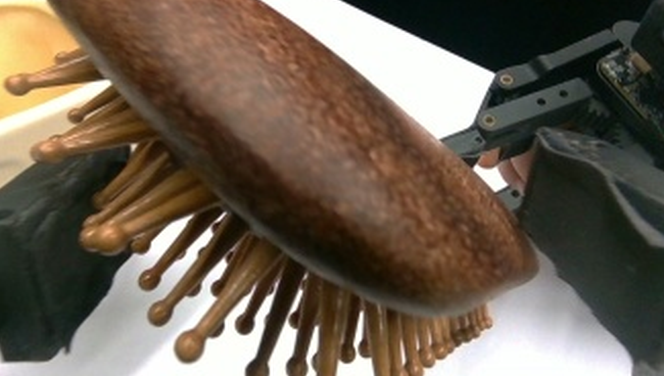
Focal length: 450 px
Operator: Is the spot at x=470, y=127 nearer to the camera than the spot at x=3, y=180, or the other way round?
Robot: The nearer one is the spot at x=3, y=180.
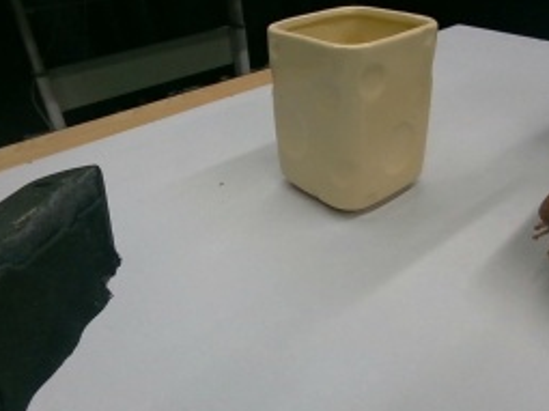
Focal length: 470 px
Operator: Is the spot at x=87, y=125 nearer to the camera than the spot at x=526, y=276, or the other way round?
Robot: The nearer one is the spot at x=526, y=276.
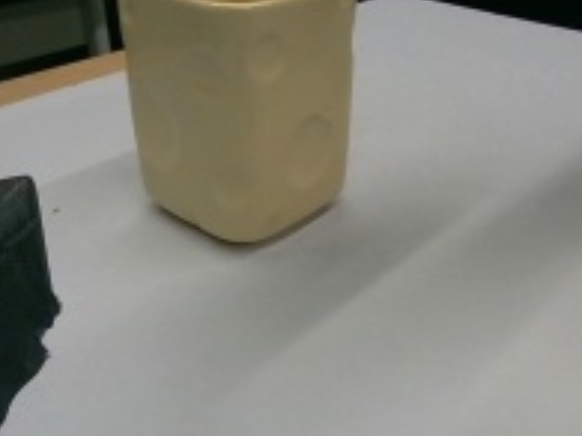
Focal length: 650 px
Operator: Is the spot at x=490, y=327 nearer to the camera than the spot at x=73, y=398, or the other way round?
Robot: The nearer one is the spot at x=73, y=398.
